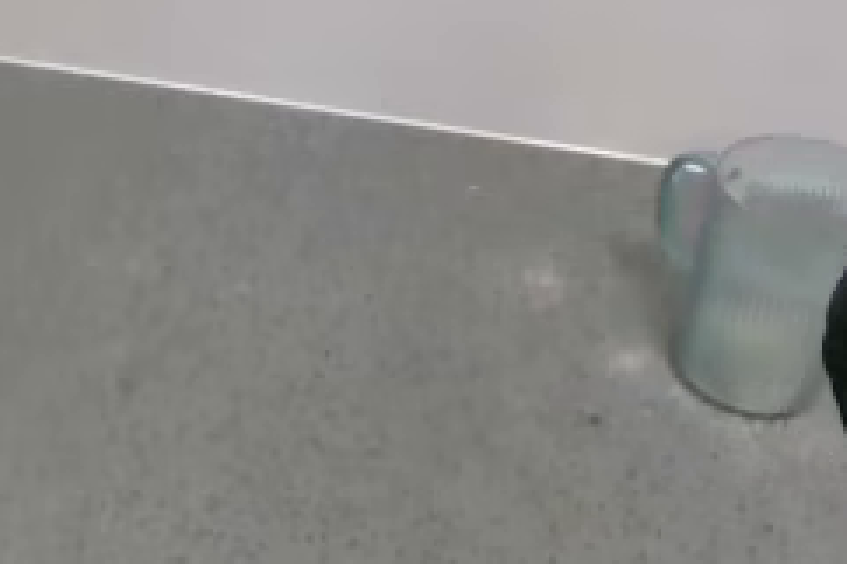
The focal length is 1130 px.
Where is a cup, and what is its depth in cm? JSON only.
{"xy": [782, 201], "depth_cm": 50.8}
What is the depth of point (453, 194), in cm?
66.9
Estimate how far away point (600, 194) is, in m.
0.673
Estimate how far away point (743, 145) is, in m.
0.519
